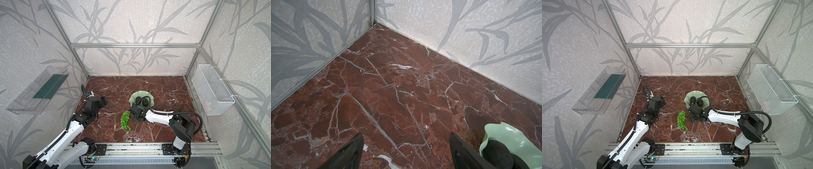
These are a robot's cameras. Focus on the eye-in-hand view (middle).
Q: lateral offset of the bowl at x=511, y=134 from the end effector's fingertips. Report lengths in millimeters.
Roughly 334 millimeters to the right.
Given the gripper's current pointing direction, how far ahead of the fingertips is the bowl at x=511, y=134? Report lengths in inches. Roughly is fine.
Around 5 inches forward.
